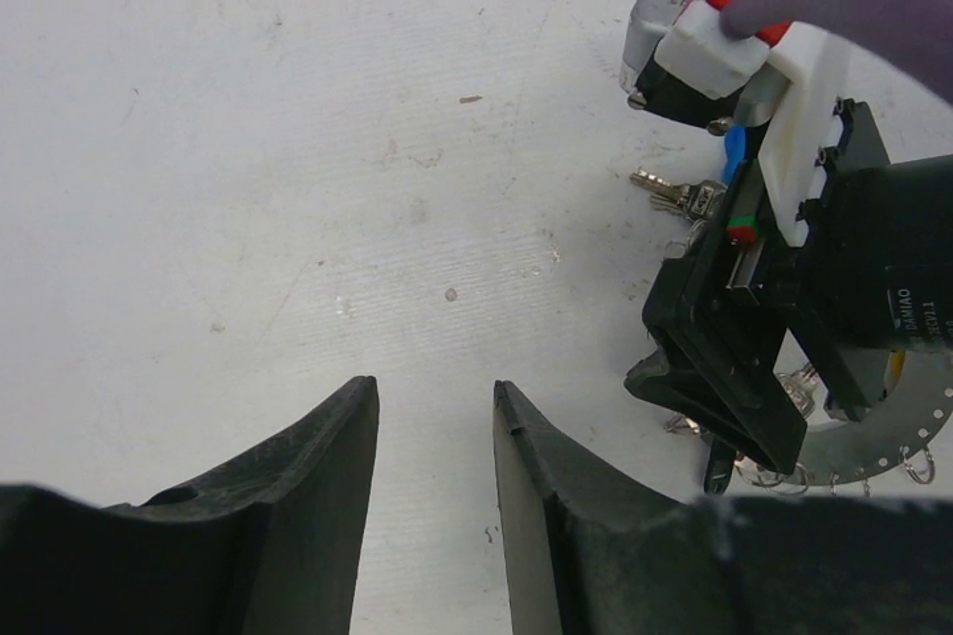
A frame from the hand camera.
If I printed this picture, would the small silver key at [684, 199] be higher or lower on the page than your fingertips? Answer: higher
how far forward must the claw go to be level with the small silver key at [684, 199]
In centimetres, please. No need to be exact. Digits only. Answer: 16
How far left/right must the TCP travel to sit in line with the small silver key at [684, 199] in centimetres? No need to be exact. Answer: 13 right
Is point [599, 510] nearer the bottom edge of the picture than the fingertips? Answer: yes
